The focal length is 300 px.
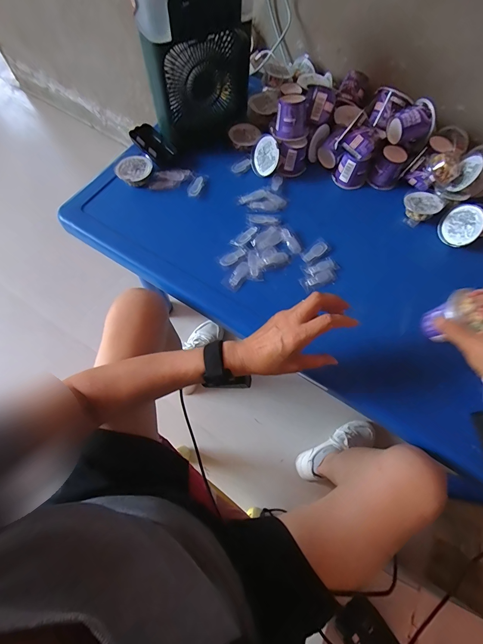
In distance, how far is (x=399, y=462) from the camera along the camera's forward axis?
0.41 metres

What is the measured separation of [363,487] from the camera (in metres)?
0.42

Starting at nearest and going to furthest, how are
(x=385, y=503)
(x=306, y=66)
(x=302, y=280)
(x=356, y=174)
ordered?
(x=385, y=503) < (x=302, y=280) < (x=356, y=174) < (x=306, y=66)

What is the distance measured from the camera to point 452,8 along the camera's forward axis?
0.53 meters

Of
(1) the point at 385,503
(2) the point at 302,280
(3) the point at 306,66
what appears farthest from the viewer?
(3) the point at 306,66

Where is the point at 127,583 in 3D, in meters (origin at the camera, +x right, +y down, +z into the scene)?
(-0.089, 0.204, 0.234)

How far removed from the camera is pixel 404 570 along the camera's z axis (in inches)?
31.66

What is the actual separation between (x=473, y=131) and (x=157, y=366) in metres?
0.74

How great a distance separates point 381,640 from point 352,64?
42.64 inches

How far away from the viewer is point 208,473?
862mm

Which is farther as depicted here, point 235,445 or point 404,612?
point 235,445

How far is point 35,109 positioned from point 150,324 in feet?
5.15

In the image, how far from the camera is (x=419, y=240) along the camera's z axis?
594 millimetres

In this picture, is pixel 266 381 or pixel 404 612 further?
pixel 266 381

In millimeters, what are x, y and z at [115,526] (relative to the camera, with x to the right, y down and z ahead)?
(-111, 179, 264)

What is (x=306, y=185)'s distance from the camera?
0.62m

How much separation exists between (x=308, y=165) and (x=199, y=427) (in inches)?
29.49

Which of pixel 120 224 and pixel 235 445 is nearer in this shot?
pixel 120 224

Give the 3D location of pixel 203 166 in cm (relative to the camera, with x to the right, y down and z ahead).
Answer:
(-7.9, -32.7, 63.3)

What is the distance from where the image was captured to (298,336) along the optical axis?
13.96 inches

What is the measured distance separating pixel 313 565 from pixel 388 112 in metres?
0.77

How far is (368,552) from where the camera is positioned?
378 mm

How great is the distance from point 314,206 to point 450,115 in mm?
328
